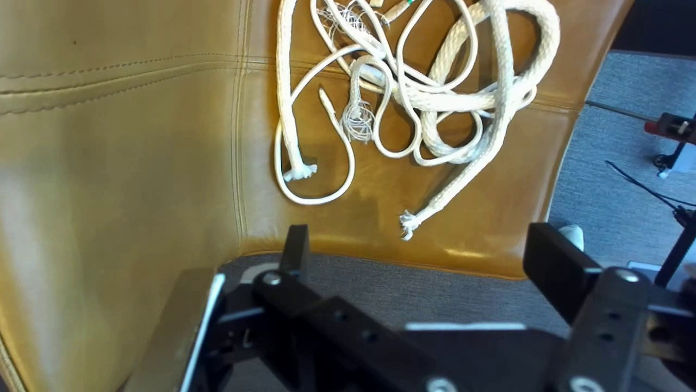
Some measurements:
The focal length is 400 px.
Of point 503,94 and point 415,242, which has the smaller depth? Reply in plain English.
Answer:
The closer one is point 503,94.
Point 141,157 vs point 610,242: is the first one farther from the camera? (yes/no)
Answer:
no
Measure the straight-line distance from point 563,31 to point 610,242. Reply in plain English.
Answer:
My estimate is 1437 mm.
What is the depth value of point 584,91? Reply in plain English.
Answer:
About 468 mm.
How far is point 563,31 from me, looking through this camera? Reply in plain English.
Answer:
Roughly 431 mm.
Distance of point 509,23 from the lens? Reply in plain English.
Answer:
About 417 mm.
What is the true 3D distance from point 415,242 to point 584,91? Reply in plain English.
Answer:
Around 266 mm, point to point.
